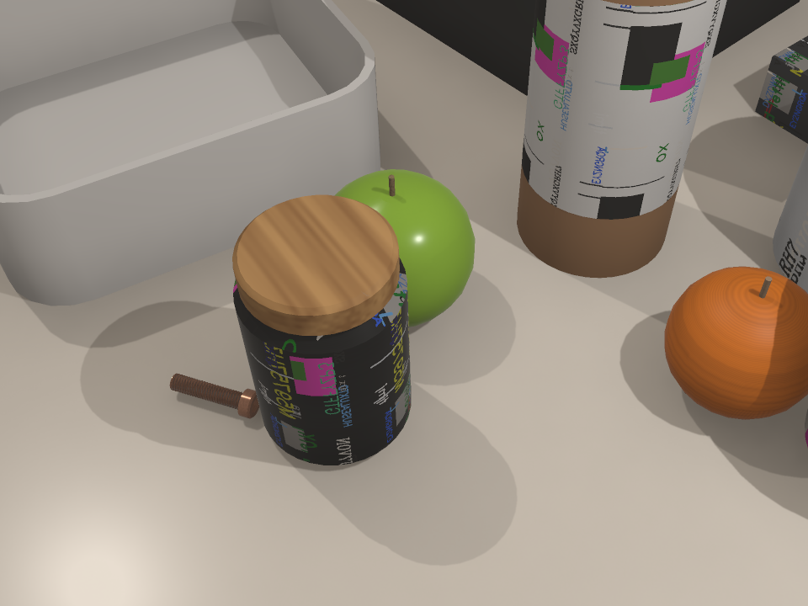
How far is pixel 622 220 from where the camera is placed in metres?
0.44

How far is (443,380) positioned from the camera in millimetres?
430

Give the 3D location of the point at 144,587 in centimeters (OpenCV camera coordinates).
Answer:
(-10.0, 11.0, 37.0)

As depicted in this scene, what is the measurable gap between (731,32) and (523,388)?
29.3 centimetres

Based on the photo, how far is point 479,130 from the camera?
54.4 centimetres

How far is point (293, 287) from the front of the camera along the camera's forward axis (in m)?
0.33

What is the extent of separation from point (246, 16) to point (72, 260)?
242mm

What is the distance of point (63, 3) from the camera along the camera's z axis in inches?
21.95

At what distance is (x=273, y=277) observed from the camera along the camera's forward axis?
1.103ft

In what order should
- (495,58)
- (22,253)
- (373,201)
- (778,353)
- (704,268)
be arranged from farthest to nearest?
(495,58) → (704,268) → (22,253) → (373,201) → (778,353)

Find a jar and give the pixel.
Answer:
(325,326)

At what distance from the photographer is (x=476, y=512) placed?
387 millimetres

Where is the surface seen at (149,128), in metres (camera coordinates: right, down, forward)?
(-0.146, -0.100, 0.548)

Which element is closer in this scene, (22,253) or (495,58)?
(22,253)

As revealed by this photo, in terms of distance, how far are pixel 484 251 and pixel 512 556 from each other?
0.17 m

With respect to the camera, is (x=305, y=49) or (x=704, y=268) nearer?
(x=704, y=268)

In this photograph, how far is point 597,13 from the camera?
36.3 cm

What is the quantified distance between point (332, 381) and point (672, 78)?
18.1 centimetres
